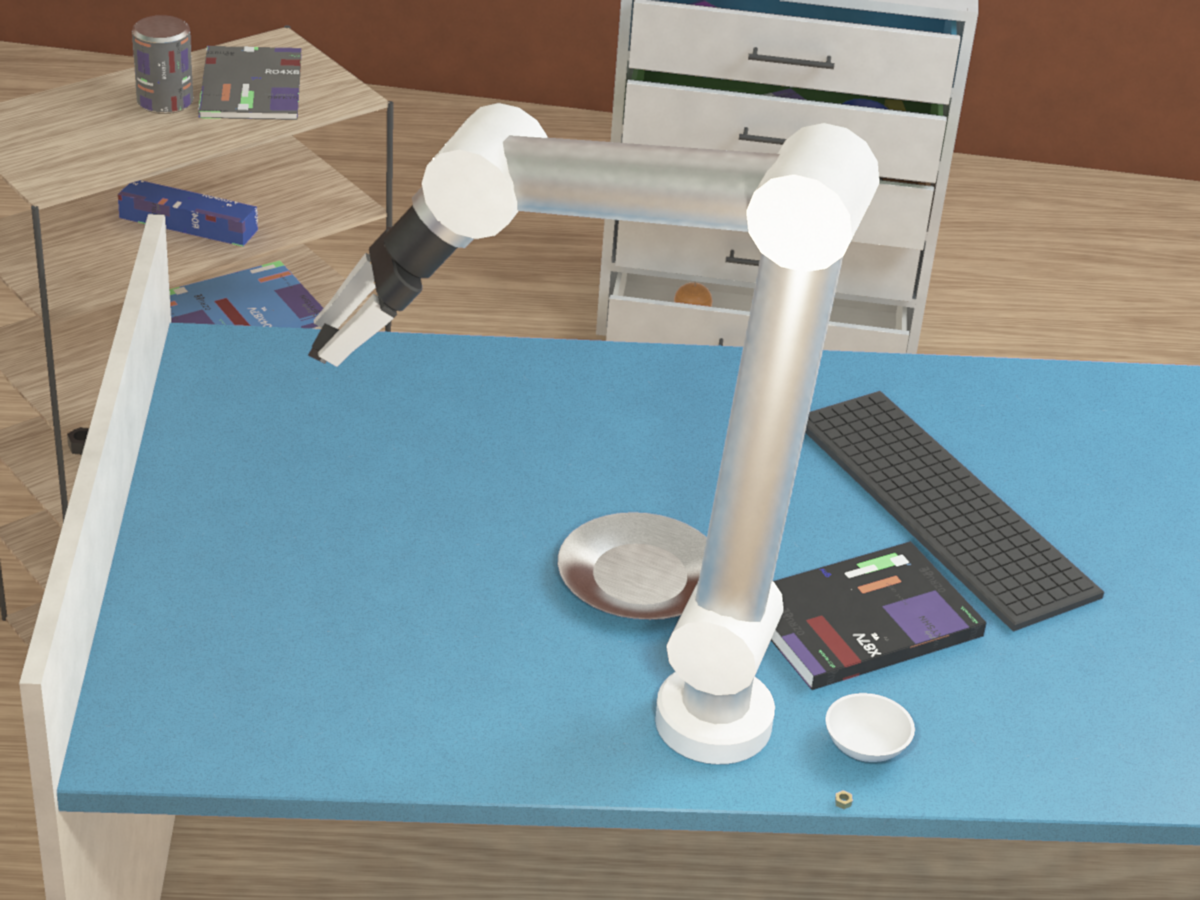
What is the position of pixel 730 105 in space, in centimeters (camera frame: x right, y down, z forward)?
(21.9, -57.8, 373.5)

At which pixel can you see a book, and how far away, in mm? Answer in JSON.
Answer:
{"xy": [869, 615], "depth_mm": 2447}

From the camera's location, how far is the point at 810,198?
187.7 centimetres

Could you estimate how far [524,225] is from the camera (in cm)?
443.0

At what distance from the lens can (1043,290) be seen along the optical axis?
4360mm

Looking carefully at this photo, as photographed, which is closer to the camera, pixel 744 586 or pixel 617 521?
pixel 744 586

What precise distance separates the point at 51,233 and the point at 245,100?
12.68 inches

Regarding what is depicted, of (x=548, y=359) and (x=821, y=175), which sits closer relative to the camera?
(x=821, y=175)

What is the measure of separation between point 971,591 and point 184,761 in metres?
0.90

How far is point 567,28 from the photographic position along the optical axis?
186.10 inches

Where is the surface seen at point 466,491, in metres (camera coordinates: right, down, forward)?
(-0.157, 0.049, 2.612)

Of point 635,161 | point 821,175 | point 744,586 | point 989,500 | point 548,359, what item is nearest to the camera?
point 821,175

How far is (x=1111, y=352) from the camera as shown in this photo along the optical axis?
4.20 metres

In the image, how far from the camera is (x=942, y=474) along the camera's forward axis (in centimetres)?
267.0

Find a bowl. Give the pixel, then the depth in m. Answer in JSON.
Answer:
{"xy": [869, 727], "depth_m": 2.328}

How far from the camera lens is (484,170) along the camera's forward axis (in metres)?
2.06

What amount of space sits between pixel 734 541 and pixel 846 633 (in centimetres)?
34.1

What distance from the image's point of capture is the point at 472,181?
2.07 meters

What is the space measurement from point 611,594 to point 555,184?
598mm
